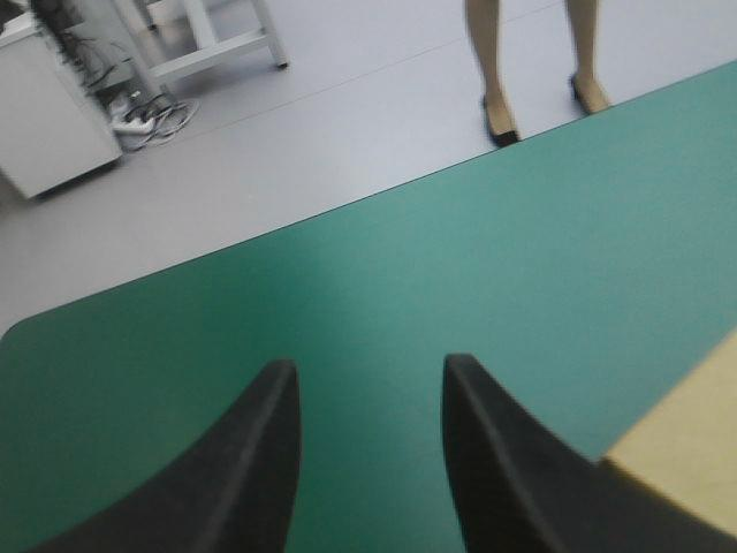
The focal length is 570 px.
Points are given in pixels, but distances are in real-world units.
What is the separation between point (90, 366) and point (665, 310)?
0.553 m

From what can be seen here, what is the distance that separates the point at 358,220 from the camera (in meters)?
0.651

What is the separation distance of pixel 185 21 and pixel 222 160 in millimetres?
1433

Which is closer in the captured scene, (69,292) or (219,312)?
(219,312)

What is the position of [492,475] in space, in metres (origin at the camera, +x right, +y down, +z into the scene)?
(0.018, 0.032, 0.082)

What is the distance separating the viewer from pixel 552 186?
611 millimetres

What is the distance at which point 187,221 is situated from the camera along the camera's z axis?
2046 millimetres

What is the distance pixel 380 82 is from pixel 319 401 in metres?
2.052

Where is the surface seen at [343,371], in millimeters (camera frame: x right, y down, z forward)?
(-19, 113, 522)

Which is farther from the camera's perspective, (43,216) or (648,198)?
(43,216)

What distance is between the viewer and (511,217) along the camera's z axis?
596 millimetres

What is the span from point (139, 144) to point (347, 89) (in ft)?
3.045

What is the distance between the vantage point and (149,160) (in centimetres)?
238.8

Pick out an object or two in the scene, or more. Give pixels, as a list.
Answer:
- box (691,462)

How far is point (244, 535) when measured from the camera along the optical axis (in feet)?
0.243

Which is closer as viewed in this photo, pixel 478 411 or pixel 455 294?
pixel 478 411

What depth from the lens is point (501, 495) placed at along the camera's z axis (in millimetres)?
77

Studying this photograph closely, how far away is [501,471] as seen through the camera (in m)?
0.077
